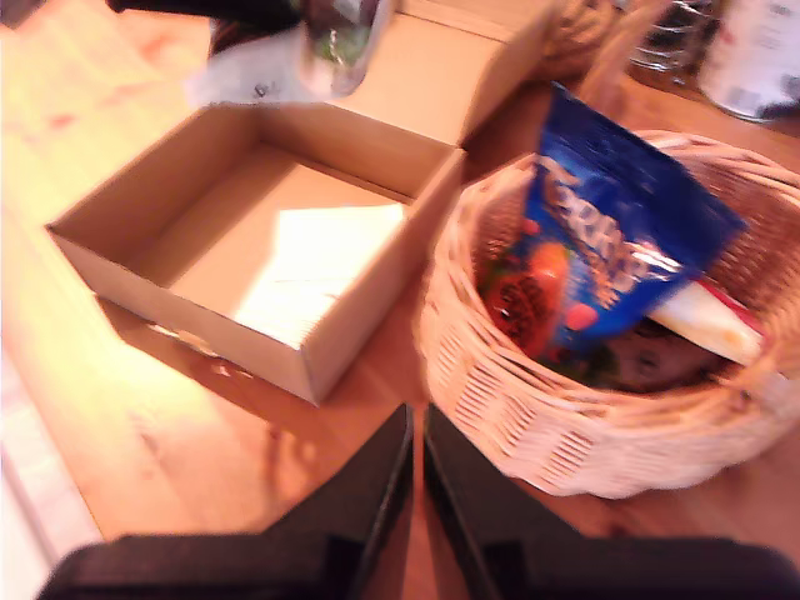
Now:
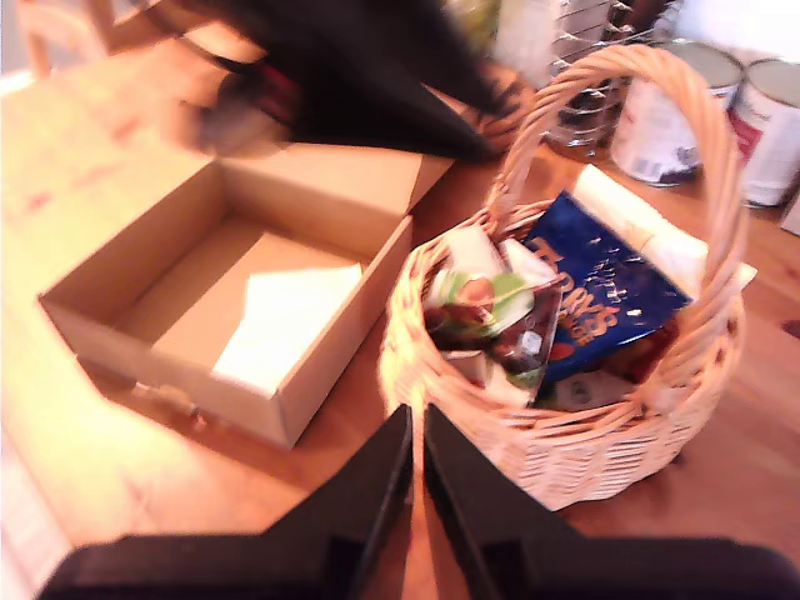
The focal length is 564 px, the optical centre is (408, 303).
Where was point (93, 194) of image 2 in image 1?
[117, 115]
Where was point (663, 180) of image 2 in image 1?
[761, 115]
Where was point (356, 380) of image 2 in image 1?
[394, 334]
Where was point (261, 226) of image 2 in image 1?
[294, 158]
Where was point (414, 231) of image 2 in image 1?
[465, 167]
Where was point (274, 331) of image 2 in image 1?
[304, 275]
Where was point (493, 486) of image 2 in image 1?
on the gripper
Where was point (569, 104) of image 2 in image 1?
[656, 19]
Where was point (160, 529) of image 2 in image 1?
[175, 486]
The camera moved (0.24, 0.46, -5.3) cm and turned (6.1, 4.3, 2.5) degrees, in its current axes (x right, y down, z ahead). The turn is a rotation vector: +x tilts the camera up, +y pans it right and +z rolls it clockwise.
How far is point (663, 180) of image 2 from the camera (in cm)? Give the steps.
Match in image 1: (761, 115)
Lens distortion: small
With the camera's turn undone = (761, 115) rotated by (-6.1, -4.3, -2.5) degrees = (689, 173)
Disparity in x = 689 - 663 = 26 px
Pixels from centre = 689 - 408 = 281 px
Depth = (focal length * move right - pixels from centre * move ahead) / disparity = (564 * 0.24 - 281 * (-5.3)) / 26 = (135.36 - (-1489.3)) / 26 = 1624.66 / 26 = 62.5 cm
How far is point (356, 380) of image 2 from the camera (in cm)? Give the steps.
Match in image 1: (394, 334)
Lens distortion: small
With the camera's turn undone = (394, 334) rotated by (-6.1, -4.3, -2.5) degrees = (354, 397)
Disparity in y = 397 - 380 = 17 px
Pixels from centre = 397 - 303 = 94 px
Depth = (focal length * move down - pixels from centre * move ahead) / disparity = (564 * 0.46 - 94 * (-5.3)) / 17 = (259.44 - (-498.2)) / 17 = 757.64 / 17 = 44.6 cm
